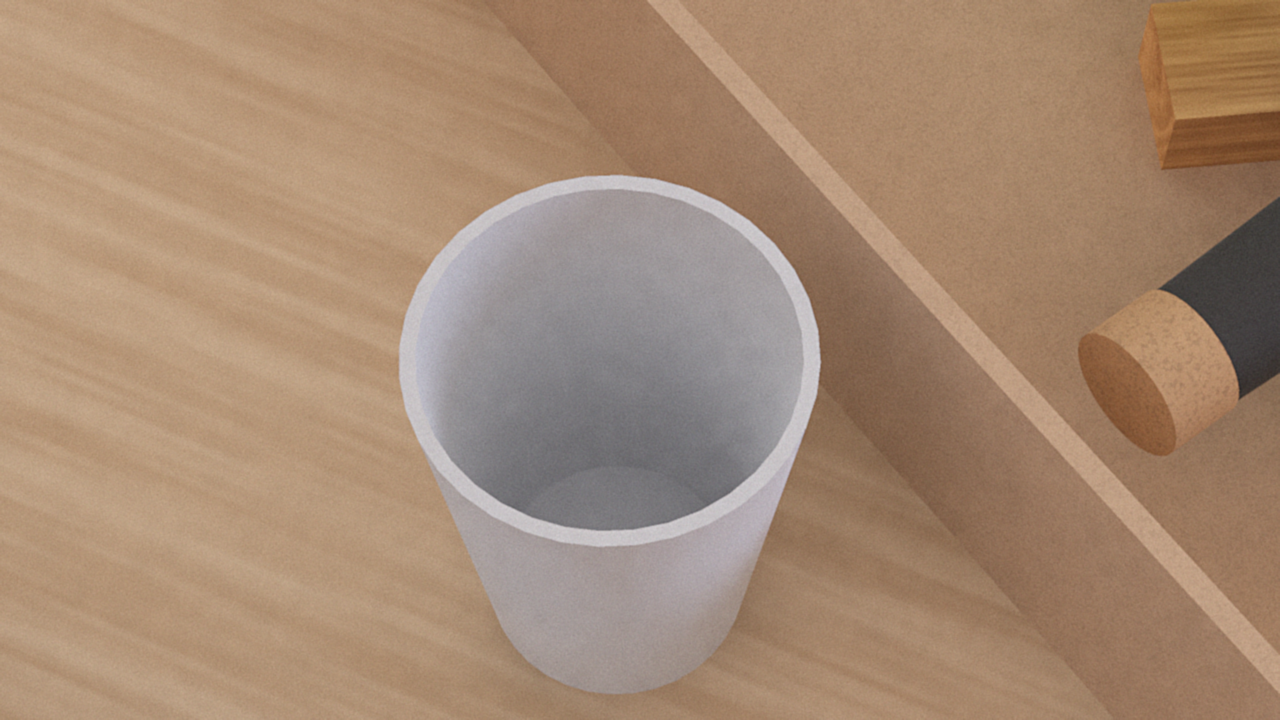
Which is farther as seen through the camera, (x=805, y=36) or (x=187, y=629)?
(x=805, y=36)

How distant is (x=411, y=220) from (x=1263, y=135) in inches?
7.67

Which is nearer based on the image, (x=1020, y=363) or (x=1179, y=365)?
(x=1179, y=365)

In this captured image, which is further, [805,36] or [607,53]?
[805,36]

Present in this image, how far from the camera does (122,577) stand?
2.072ft

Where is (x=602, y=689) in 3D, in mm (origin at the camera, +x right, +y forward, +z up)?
(-8, 615, -69)

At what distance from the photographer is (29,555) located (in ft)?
2.08

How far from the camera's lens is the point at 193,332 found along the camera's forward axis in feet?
2.17

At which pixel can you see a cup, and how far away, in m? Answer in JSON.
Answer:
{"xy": [611, 417], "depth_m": 0.623}

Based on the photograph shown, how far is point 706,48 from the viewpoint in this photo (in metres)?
0.60

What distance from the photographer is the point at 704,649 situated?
61.1cm

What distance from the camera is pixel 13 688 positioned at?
620mm

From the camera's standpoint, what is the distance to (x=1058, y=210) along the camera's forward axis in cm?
67.0

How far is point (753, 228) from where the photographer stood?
0.56m

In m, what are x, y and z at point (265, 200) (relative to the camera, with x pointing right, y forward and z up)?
(-0.086, 0.676, 0.037)

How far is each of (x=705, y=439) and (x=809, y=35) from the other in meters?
0.12

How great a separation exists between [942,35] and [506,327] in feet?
0.54

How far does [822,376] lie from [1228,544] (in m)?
0.10
